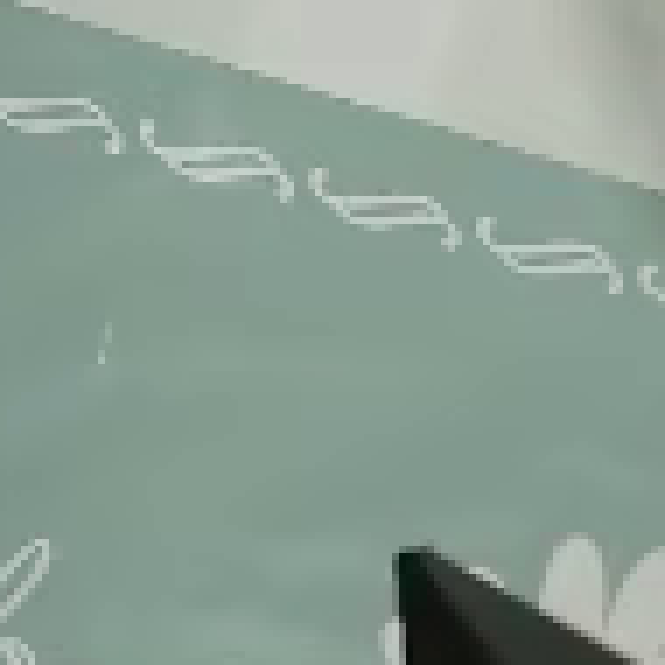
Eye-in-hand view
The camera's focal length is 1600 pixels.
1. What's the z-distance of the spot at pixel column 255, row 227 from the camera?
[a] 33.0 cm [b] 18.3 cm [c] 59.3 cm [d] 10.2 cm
[a]
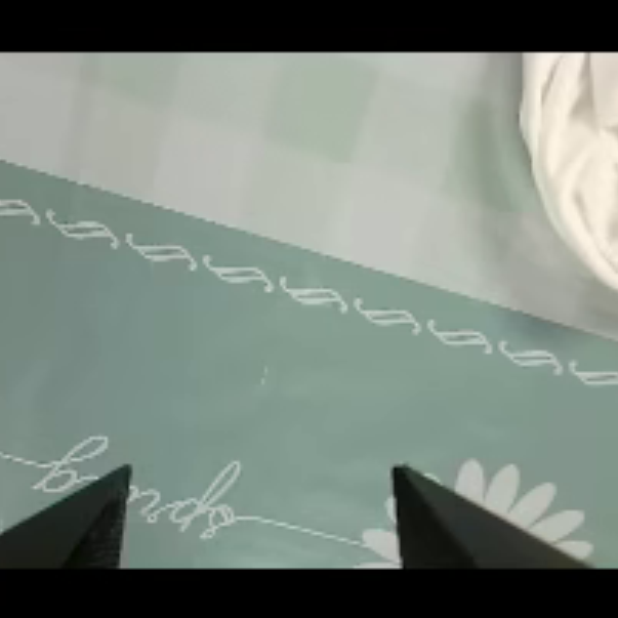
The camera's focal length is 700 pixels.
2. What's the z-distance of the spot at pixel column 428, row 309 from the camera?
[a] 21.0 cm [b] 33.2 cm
[b]
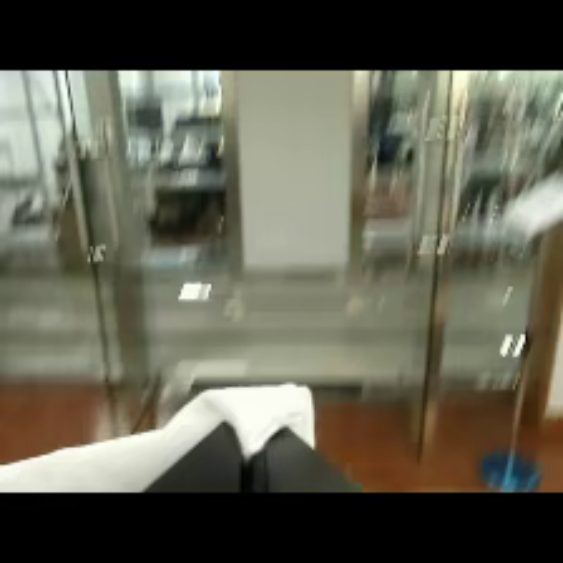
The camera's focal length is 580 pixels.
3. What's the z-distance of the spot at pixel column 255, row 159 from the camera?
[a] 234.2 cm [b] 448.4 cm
[a]
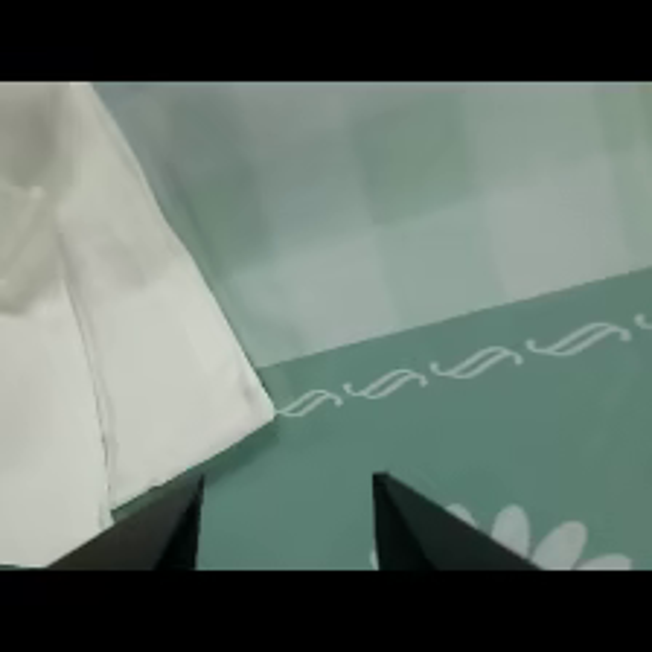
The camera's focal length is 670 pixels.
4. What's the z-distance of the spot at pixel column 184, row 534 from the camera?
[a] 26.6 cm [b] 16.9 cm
[b]
